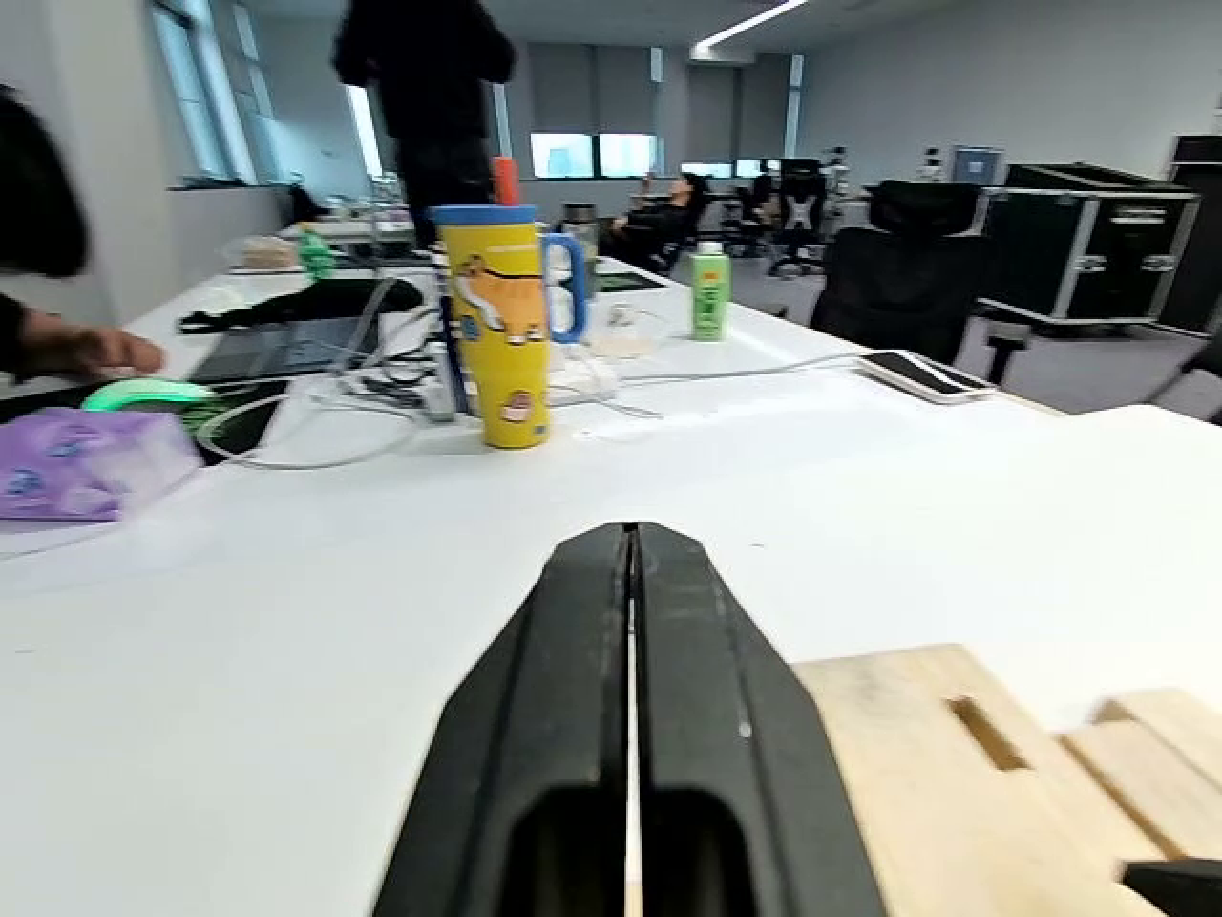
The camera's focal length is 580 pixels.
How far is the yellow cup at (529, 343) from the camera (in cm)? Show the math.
Physical size ~ 19.8 cm
Endpoints: (501, 207), (548, 430)
Size in the image = sqrt((548 - 501)**2 + (430 - 207)**2) = 228 px
Distance from the camera = focal length * physical size / size in the image = 580 * 19.8 / 228 = 50.4 cm
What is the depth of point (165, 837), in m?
0.225
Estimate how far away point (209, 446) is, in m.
0.570
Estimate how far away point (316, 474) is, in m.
0.518
